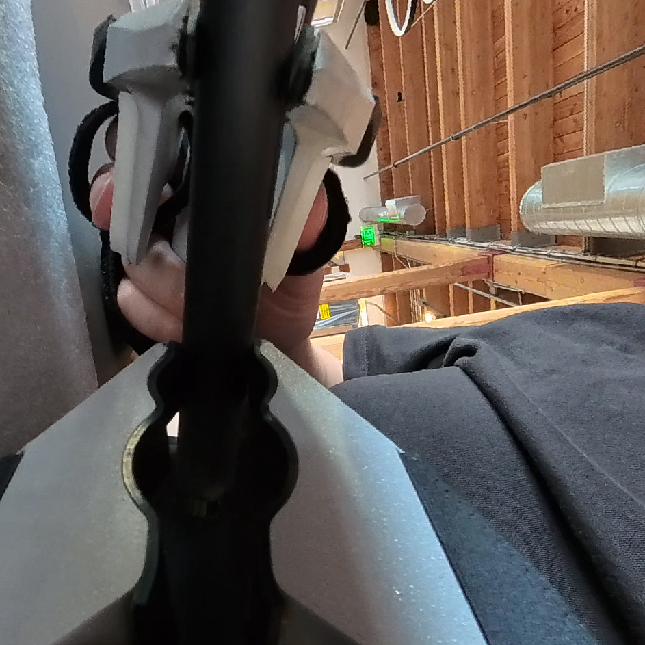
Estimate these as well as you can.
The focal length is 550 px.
So how far away from us is the point at (111, 563) in this picture, in centimeters? -> 6.7 centimetres
Measure how far the point at (50, 562) and the point at (57, 253) are from each other. (in centimeters) -> 11.6 centimetres
The point at (57, 253) and the point at (488, 506): which of them is farther from the lens? -> the point at (488, 506)
